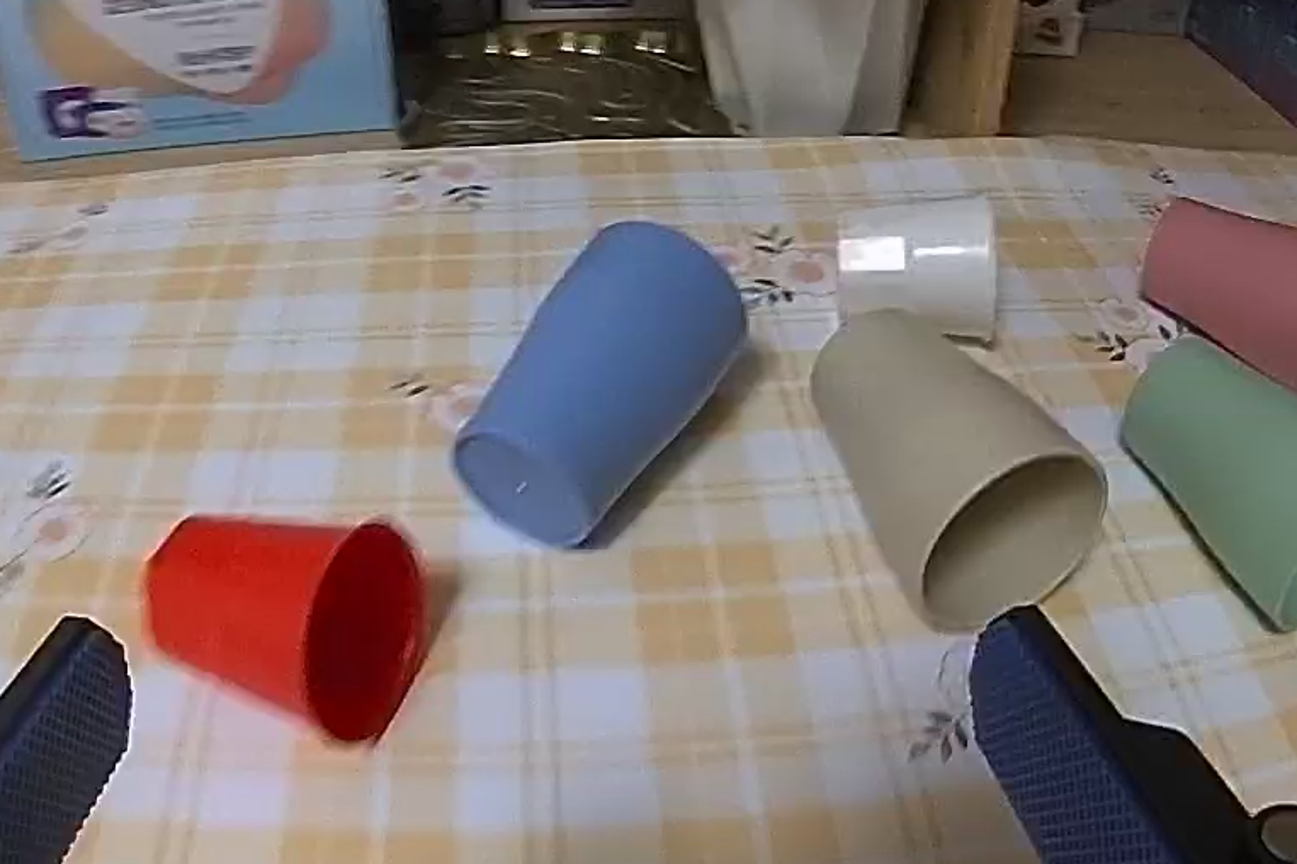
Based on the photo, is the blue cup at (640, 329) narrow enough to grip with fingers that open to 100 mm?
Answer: Yes.
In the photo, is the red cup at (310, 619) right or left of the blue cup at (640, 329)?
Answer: left
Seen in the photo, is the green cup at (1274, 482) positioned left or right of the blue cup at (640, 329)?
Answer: right
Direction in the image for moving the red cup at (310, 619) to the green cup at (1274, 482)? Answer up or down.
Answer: up
